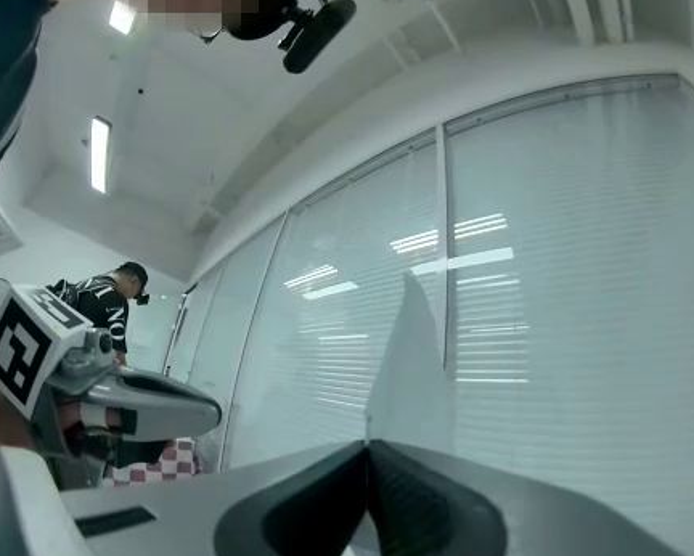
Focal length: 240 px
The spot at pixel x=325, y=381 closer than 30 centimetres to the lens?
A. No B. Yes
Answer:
A
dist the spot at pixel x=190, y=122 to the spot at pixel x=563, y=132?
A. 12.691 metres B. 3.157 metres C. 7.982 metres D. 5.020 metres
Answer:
B
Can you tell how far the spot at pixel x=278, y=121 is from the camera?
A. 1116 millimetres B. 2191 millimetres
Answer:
B
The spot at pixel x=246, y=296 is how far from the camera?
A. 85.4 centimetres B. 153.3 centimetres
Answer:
B
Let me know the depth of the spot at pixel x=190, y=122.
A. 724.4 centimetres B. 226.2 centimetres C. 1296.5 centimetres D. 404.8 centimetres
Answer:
B
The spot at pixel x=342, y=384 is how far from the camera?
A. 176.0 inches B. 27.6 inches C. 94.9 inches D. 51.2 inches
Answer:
B
